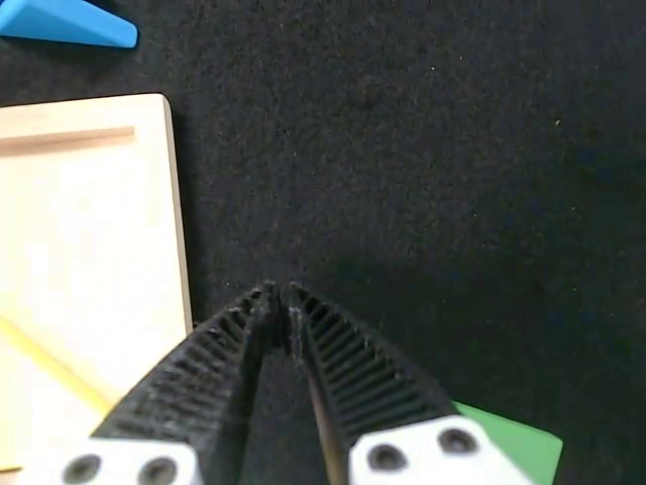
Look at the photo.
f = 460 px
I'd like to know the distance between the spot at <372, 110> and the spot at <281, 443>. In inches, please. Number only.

4.6

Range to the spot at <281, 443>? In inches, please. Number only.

5.8

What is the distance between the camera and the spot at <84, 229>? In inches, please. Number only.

6.0

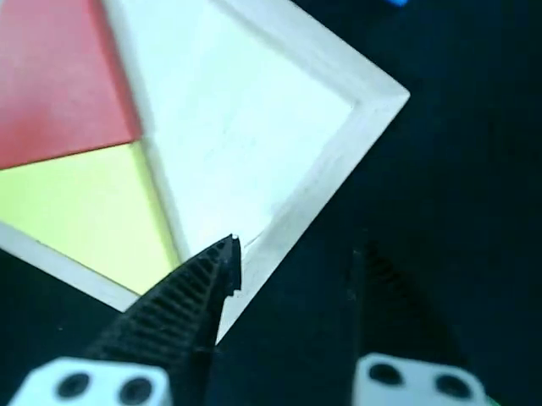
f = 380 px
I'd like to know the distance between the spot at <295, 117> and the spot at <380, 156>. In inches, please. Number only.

1.3

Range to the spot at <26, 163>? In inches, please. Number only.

5.3

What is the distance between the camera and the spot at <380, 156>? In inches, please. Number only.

5.3

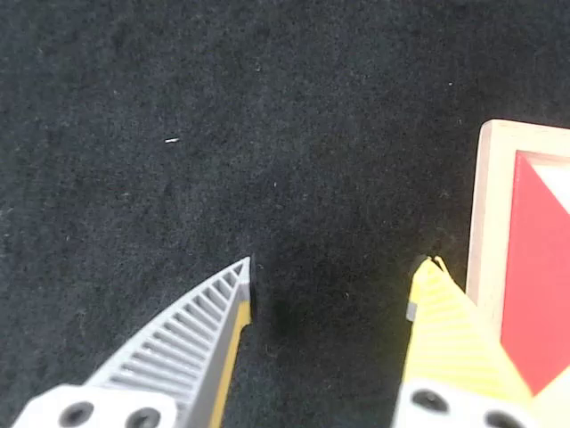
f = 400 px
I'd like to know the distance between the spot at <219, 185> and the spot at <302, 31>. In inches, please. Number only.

2.6

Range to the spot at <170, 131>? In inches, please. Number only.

5.8

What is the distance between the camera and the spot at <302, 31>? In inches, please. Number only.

5.9

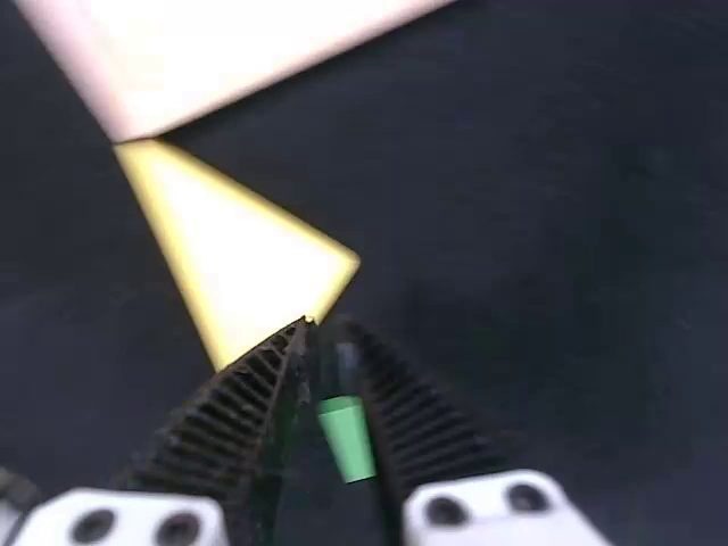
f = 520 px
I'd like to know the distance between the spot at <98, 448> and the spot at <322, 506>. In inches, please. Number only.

3.6

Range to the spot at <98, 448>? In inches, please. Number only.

7.5

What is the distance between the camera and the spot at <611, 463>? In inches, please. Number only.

8.9

